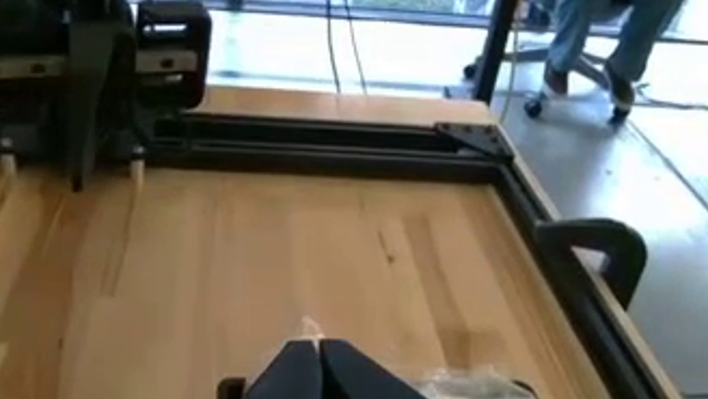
In camera coordinates, the surface at (570, 14) has a depth of 2.84 meters.
The distance between the lens and the surface at (286, 311) is 0.46 meters.
Relative to the camera, the surface at (627, 132) sits at a depth of 3.00 meters.
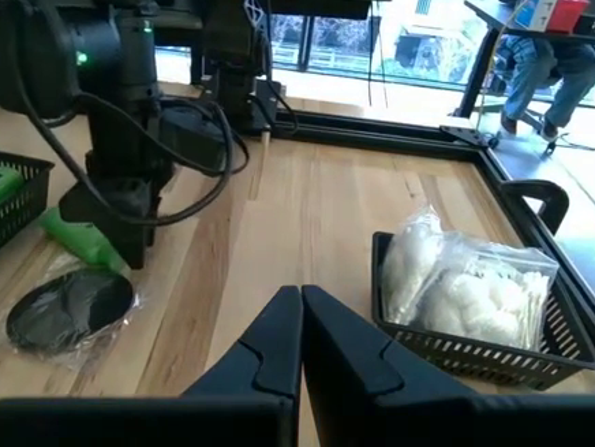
In camera coordinates, the surface at (45, 90) has a depth of 0.24 meters.
The distance between the lens and the surface at (430, 351) is 0.33 meters.
Relative to the camera, the surface at (38, 185) sits at a depth of 0.42 meters.
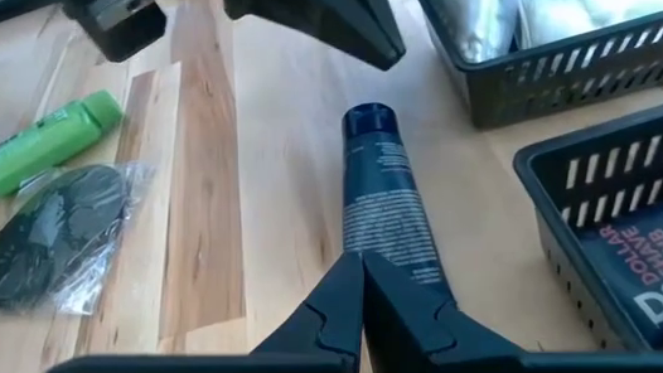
In camera coordinates, the surface at (461, 77) has a depth of 0.18 meters.
The distance between the lens and the surface at (622, 83) is 0.20 meters.
Relative to the camera, the surface at (339, 57) sits at a depth of 0.29 meters.
